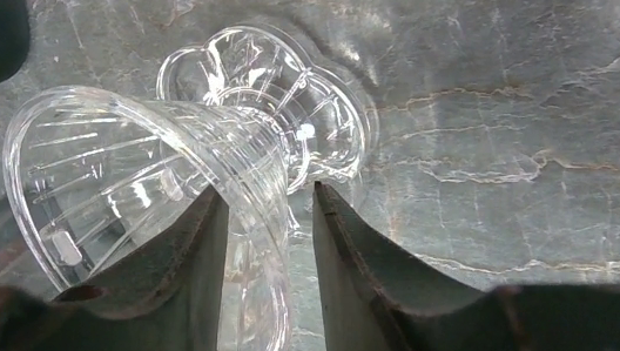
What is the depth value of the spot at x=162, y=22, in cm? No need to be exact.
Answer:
20cm from the camera.
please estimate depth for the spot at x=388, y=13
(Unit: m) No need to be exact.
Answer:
I'd say 0.16m.
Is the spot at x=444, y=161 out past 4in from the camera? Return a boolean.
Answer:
true
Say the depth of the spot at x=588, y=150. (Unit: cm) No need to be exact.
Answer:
Somewhere near 16cm.
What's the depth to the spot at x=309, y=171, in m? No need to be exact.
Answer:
0.21m.
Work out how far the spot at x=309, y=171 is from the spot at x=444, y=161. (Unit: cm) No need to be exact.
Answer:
approx 5cm
